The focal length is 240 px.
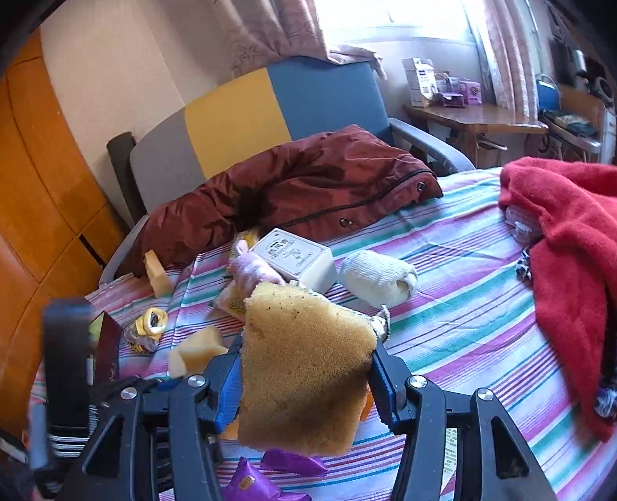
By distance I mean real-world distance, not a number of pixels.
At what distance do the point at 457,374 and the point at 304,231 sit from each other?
0.267 meters

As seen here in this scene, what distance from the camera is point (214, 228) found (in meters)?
0.403

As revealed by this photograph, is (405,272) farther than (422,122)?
No

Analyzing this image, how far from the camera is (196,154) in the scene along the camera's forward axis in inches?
32.88

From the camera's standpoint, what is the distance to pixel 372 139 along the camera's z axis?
0.361 metres

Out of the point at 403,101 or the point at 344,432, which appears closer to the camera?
the point at 344,432

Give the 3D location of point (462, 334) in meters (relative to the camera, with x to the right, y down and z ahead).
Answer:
(0.146, 0.076, 0.181)

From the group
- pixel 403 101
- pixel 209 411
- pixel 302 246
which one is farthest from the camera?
pixel 403 101

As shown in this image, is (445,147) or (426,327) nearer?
(426,327)

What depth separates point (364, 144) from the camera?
13.73 inches

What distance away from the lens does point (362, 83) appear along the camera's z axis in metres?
0.713

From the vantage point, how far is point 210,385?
0.223ft

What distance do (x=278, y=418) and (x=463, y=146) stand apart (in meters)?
0.874

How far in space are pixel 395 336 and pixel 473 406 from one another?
158 mm

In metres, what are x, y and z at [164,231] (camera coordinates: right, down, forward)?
(-0.243, -0.037, 0.354)

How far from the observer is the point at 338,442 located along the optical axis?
8.6 cm

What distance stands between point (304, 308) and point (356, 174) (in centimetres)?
29.1

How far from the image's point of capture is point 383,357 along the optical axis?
0.291 feet

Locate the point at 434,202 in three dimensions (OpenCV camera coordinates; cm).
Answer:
(19.8, -7.9, 33.6)

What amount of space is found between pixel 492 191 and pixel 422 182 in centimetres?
15.5

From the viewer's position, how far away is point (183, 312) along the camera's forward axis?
31.2 cm

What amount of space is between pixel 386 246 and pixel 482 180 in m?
0.262

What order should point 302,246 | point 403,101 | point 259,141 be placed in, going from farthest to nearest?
1. point 403,101
2. point 259,141
3. point 302,246
